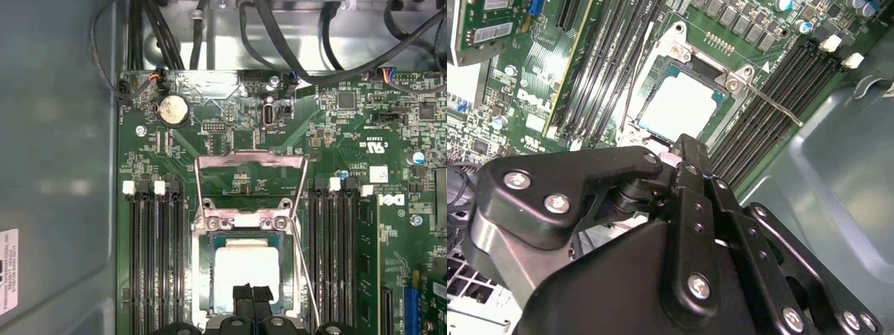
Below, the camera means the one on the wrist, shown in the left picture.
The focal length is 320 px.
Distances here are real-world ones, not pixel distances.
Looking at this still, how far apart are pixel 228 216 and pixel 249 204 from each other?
0.058ft

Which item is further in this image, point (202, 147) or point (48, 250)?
point (202, 147)

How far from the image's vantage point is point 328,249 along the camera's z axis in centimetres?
22.2

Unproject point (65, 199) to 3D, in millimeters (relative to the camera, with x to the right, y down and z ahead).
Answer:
(-81, 16, 165)

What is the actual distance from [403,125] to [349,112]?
0.040 metres

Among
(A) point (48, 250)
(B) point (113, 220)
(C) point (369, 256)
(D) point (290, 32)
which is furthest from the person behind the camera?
(D) point (290, 32)

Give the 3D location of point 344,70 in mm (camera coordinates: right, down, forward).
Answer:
(89, -71, 234)

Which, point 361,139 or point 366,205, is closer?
point 366,205

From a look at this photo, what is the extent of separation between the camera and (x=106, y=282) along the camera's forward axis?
214mm

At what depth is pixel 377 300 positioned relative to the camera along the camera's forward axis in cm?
18.9

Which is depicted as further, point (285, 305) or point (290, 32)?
point (290, 32)

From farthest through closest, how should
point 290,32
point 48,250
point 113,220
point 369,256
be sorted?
point 290,32, point 113,220, point 369,256, point 48,250

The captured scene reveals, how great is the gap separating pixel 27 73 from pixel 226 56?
148 millimetres

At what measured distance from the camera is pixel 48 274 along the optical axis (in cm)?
14.9

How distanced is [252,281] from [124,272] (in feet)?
0.299

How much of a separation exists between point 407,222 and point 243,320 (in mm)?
167

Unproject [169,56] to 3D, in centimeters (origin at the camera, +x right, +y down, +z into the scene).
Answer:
(-4.1, -8.4, 24.6)

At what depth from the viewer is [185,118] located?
230 millimetres

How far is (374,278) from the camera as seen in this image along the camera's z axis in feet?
0.636

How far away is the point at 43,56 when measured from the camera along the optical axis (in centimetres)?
14.8

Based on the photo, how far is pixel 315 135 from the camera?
230 millimetres

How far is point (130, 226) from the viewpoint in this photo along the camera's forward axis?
0.738ft

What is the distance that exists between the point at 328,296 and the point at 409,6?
0.763 feet
